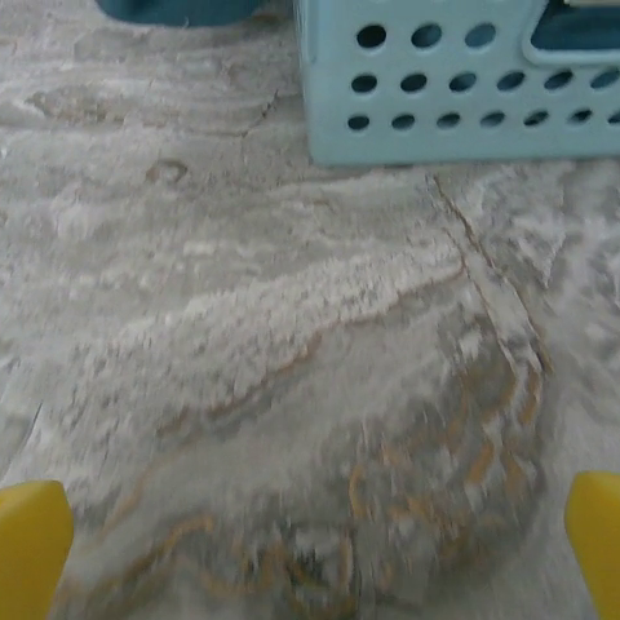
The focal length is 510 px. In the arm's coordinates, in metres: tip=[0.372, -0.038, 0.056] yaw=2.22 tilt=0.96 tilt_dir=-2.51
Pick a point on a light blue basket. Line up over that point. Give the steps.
Light blue basket: at (412, 80)
Spot straight below the gripper: (315, 526)
Error right in the picture ≈ 0.031 m
Error up in the picture ≈ 0.118 m
Picture right, in the arm's axes = (cos(yaw), sin(yaw)) = (cos(2.22), sin(2.22)) = (-0.605, 0.797)
Picture up, in the arm's axes = (-sin(yaw), cos(yaw)) = (-0.797, -0.605)
Move = error right × picture right + error up × picture up = 0.031 × (-0.605, 0.797) + 0.118 × (-0.797, -0.605) = (-0.113, -0.047) m
Target = tip + move = (0.372, -0.038) + (-0.113, -0.047) = (0.259, -0.085) m
Length of the move = √((-0.113)² + (-0.047)²) = 0.122 m
Lined up before the move (within 0.02 m)? 0.122 ≥ 0.02, so no
